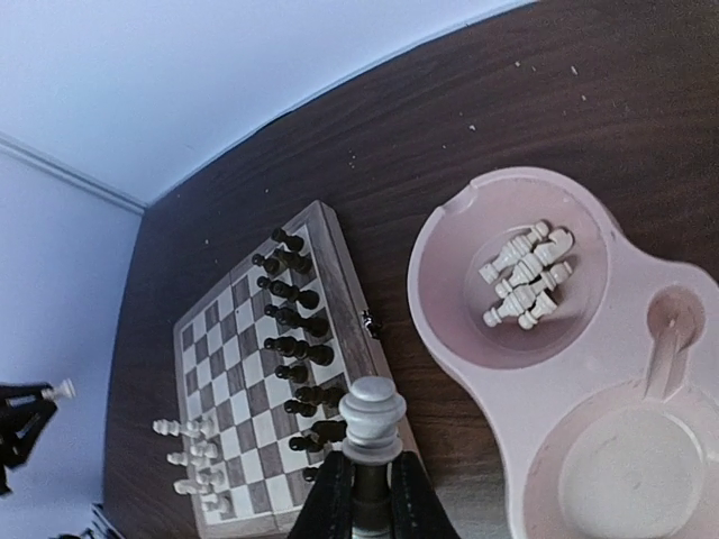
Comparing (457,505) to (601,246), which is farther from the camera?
(457,505)

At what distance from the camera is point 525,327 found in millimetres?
233

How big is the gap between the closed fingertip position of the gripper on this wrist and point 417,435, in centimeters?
19.0

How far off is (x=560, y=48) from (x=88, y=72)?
0.669 m

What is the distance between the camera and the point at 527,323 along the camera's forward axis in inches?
9.13

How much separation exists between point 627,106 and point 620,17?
121mm

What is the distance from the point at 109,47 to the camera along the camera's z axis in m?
0.417

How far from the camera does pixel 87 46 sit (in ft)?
1.332

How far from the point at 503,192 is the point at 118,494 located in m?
0.783

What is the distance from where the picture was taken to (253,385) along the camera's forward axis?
0.346 metres

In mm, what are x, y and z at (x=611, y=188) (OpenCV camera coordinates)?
(178, -57, 233)

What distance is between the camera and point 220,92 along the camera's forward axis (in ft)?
1.723

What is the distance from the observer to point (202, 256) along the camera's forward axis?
21.18 inches

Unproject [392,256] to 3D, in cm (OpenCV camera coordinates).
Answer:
(2.4, -0.9, 33.1)

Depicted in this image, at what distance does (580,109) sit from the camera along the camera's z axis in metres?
0.264

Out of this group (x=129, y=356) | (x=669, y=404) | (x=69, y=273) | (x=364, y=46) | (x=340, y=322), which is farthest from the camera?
(x=69, y=273)

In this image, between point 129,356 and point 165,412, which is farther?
point 129,356

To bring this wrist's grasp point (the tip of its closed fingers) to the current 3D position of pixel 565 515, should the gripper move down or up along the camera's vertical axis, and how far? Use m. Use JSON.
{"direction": "down", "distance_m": 0.094}

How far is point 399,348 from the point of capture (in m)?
0.297

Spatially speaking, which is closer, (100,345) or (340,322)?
(340,322)

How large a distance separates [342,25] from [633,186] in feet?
1.264

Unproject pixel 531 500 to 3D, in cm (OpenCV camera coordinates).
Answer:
(9.0, 12.7, 16.6)

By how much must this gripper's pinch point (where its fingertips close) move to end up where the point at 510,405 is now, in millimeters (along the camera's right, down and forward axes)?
(77, 21, 95)

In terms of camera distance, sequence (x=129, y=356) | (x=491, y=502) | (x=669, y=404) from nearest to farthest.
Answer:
1. (x=669, y=404)
2. (x=491, y=502)
3. (x=129, y=356)

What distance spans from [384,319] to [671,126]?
0.930 feet

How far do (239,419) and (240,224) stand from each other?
0.868 feet

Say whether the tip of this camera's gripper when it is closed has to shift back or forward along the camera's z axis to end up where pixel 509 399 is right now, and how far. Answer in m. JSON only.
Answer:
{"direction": "forward", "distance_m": 0.096}
